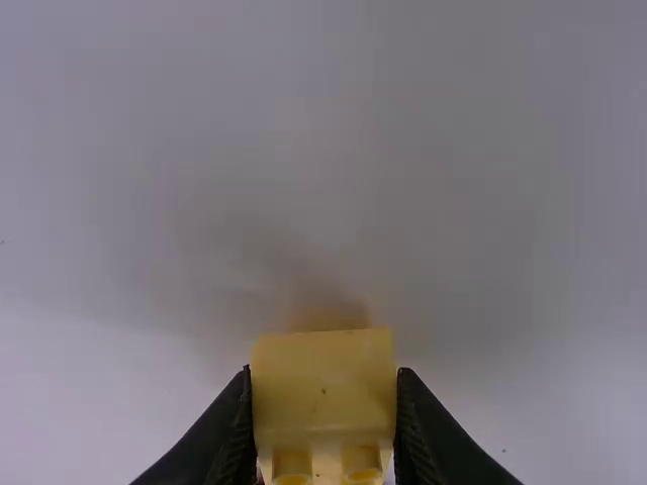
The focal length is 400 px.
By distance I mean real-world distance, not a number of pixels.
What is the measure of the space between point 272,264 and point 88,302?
0.058m

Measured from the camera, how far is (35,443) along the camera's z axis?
0.561ft

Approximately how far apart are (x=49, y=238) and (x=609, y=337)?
0.138 m

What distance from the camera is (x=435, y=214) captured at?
8.0cm

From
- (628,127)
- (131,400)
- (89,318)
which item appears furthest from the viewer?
(131,400)

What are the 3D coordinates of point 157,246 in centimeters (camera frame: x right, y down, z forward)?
(-4.0, 0.0, 9.5)

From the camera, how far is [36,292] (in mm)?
112

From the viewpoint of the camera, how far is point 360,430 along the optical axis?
0.086 m

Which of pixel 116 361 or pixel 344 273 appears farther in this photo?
pixel 116 361

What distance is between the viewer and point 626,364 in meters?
0.096

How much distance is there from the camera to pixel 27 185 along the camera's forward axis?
0.295ft

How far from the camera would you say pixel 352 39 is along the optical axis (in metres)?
0.063

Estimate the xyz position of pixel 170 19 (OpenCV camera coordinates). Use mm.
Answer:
(-26, -38, 66)

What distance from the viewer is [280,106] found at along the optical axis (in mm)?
71

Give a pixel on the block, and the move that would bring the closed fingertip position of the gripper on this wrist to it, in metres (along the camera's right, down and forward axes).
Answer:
(324, 394), offset (-0.001, -0.003, -0.008)

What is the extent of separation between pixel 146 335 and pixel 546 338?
0.108 meters

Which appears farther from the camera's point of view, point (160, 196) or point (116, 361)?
point (116, 361)

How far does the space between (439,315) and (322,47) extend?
0.064 metres
